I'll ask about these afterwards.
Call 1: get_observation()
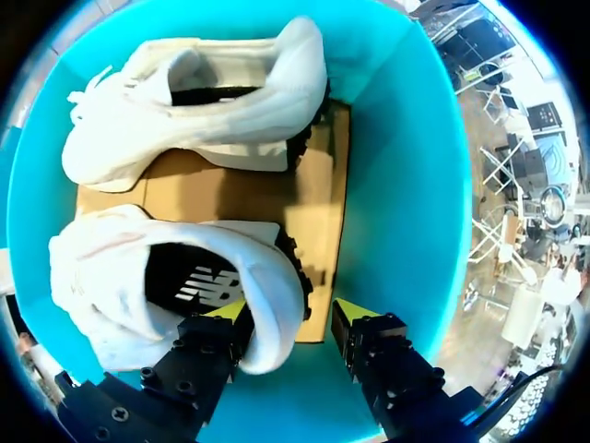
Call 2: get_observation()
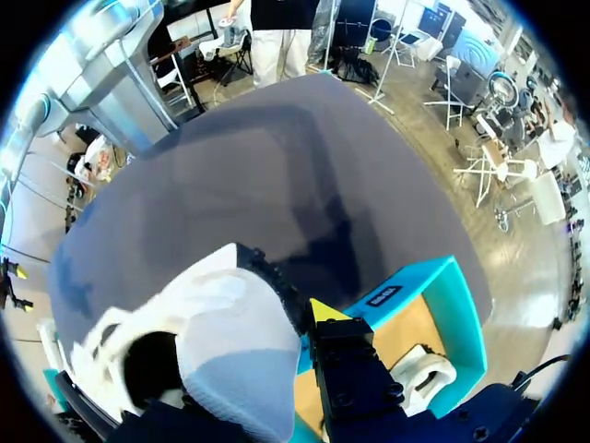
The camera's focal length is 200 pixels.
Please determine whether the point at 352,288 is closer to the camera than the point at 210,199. Yes.
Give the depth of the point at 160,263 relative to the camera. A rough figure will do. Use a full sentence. From the viewpoint of this photo, the point at 160,263 is 361 mm away.
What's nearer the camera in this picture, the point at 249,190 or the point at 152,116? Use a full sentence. Comparing the point at 249,190 with the point at 152,116, the nearer to the camera is the point at 249,190.
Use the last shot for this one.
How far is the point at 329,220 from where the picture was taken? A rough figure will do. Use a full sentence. The distance from the camera to the point at 329,220 comes out to 385 mm.
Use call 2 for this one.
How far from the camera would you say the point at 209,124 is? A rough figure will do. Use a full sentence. The picture puts the point at 209,124 at a depth of 470 mm.
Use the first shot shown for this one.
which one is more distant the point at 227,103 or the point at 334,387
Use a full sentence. Comparing how far the point at 227,103 and the point at 334,387 are from the camera, the farther is the point at 334,387.
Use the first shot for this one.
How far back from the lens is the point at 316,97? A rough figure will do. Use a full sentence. Seen from the camera, the point at 316,97 lies at a depth of 99 mm.
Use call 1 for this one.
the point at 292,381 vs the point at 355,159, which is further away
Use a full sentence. Given the point at 292,381 and the point at 355,159, the farther one from the lens is the point at 355,159.
